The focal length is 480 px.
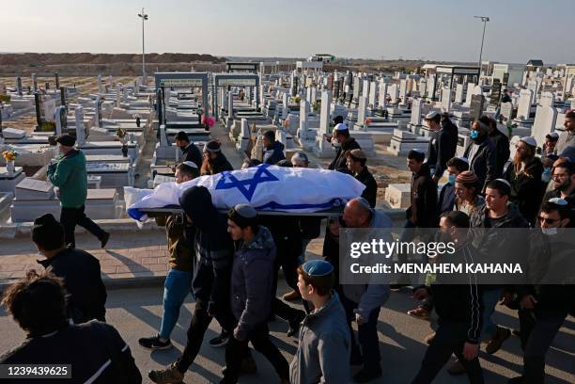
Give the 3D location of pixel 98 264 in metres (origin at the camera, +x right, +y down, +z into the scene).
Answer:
(-1.30, 0.50, 3.27)

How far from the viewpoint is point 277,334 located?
4.52m

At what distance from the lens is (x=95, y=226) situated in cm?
619

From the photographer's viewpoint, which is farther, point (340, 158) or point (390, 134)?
point (390, 134)

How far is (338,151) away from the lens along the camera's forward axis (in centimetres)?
672

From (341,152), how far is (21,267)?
4.17 metres

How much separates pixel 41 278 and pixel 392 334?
11.1 feet

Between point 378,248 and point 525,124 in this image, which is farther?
point 525,124

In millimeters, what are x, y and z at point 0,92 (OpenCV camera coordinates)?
(-18255, -6304, 30422)

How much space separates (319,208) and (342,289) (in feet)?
2.27

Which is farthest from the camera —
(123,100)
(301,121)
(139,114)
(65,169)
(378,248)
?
(123,100)

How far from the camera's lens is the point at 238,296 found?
3.41 meters

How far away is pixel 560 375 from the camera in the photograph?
12.9 ft

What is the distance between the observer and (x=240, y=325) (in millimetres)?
3324

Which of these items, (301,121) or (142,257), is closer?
(142,257)

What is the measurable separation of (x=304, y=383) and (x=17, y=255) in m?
4.97

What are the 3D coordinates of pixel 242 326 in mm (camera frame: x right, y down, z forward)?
(-309, 928, 3316)

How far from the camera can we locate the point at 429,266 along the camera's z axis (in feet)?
11.7

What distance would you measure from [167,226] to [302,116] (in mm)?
15065

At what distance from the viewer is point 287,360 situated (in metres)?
4.11

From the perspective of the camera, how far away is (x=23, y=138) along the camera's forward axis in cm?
1609

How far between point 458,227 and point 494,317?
7.43 feet

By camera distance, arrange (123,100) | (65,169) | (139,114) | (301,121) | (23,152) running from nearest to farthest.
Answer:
(65,169) → (23,152) → (301,121) → (139,114) → (123,100)
